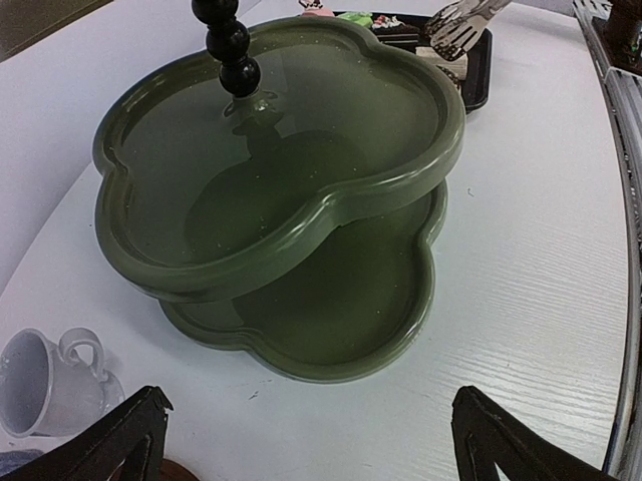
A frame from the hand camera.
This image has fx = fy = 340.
gripper-frame in-plane TCP move to the cup located at 54,395:
17.6 cm to the left, 8.5 cm down
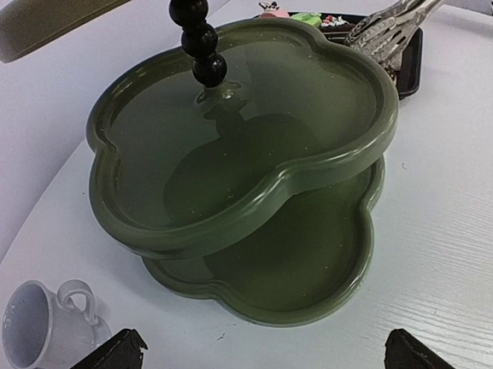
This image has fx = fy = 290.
gripper-frame in-plane TCP move to the cup located at 48,335:
17.5 cm to the left, 8.4 cm down
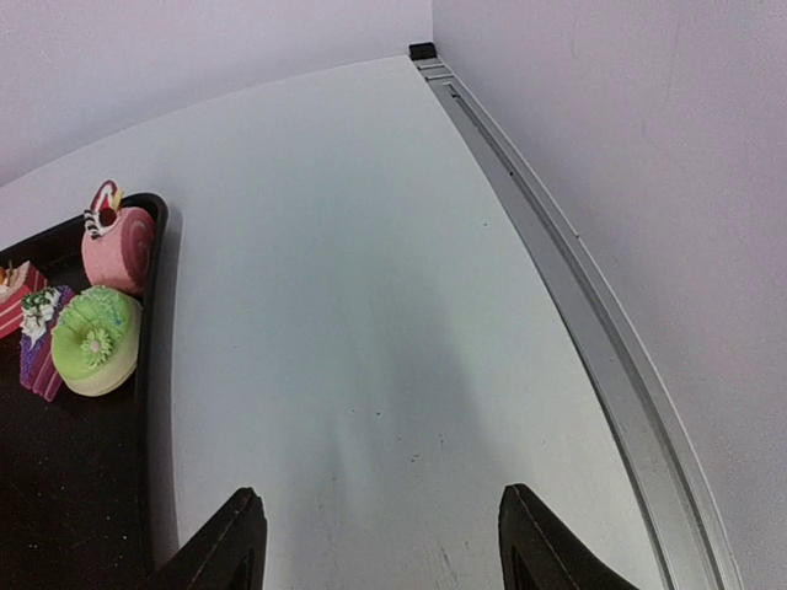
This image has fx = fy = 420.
gripper-frame in-plane TCP move to the black tray located at 75,516:
17.0 cm to the left, 9.6 cm down
